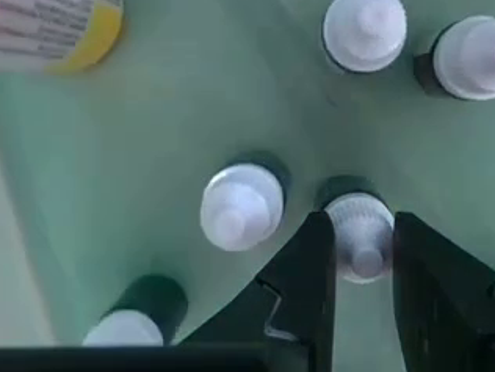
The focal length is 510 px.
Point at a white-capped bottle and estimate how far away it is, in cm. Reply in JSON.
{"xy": [476, 62], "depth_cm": 10.1}
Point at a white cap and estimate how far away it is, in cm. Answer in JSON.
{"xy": [365, 14], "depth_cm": 9.9}
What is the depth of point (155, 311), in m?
0.128
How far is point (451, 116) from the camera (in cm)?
14.3
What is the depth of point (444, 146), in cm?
14.4
